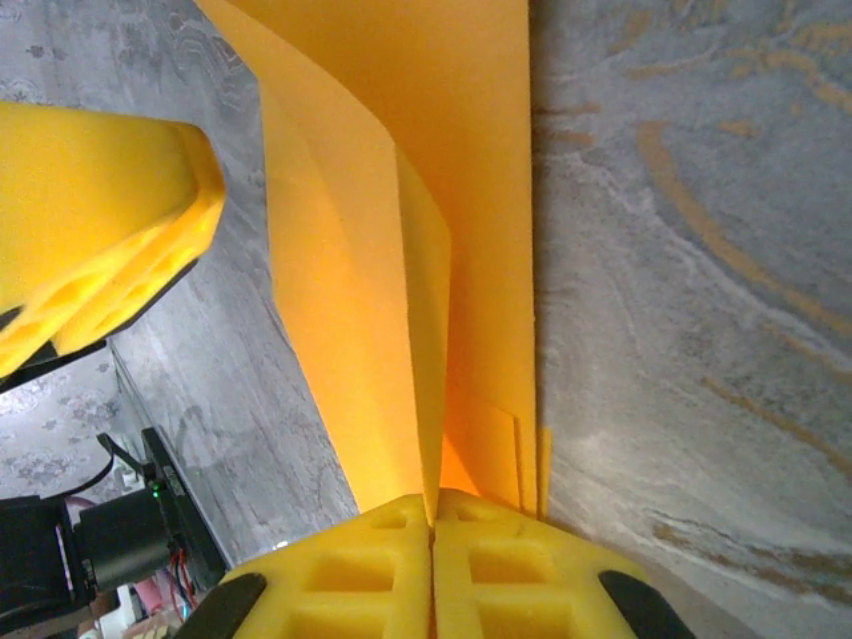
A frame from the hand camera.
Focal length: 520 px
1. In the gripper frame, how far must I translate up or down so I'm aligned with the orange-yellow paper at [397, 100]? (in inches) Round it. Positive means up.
3
